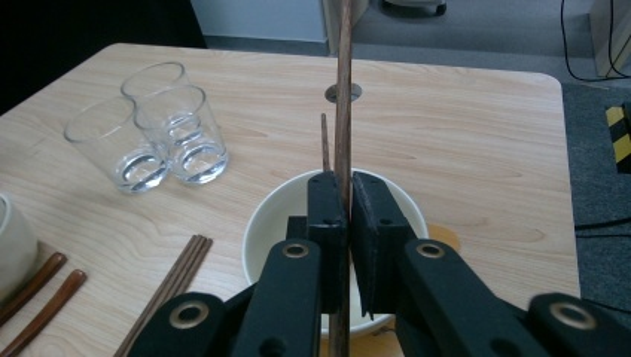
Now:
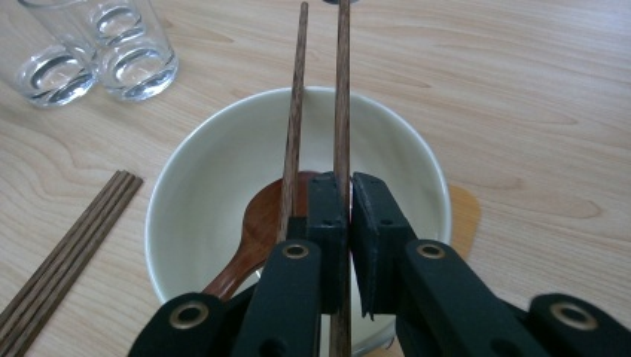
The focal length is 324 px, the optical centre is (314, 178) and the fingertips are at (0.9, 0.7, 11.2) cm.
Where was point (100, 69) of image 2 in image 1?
[173, 162]
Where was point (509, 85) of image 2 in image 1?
[471, 152]
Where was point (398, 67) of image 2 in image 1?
[389, 146]
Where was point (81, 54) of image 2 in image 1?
[161, 150]
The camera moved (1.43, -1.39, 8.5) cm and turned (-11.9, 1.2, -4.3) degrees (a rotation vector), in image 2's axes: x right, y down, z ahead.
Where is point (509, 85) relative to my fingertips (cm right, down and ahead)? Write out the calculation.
In image 1: (471, 152)
Lens distortion: small
Corrected for the turn = (471, 152) rotated by (11.9, -1.2, 4.3) degrees = (472, 95)
Disparity in x = 472 - 509 = -37 px
Pixels from centre = 472 - 314 = 158 px
Depth = (focal length × move right - pixels from centre × move ahead) / disparity = (324 × 1.43 - 158 × 8.5) / (-37) = (463.32 - 1343) / (-37) = -879.68 / (-37) = 23.8 cm
Right of the camera ≈ 14.5 cm
Down from the camera ≈ -6.9 cm
Offset = (right, down, depth) - fingertips = (14.5, -6.9, 23.8) - (0.9, 0.7, 11.2) = (13.6, -7.6, 12.6) cm
Is that point where the fingertips would close? no
